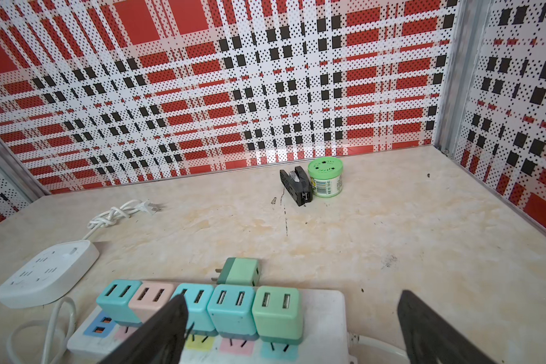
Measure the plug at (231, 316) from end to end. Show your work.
Actual size ≈ 4.9 cm
Edge pixels: (229, 285), (233, 338)
Size in pixels = √((233 - 229)² + (338 - 285)²) = 53 px
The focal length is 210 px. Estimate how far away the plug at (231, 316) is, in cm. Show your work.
Distance from the camera = focal length × actual size / size in pixels = 210 × 4.9 / 53 = 19.4 cm
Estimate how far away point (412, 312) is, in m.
0.084
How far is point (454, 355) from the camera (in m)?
0.064
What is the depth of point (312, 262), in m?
0.301
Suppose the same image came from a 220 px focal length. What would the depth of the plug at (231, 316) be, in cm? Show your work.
Distance from the camera = focal length × actual size / size in pixels = 220 × 4.9 / 53 = 20.3 cm
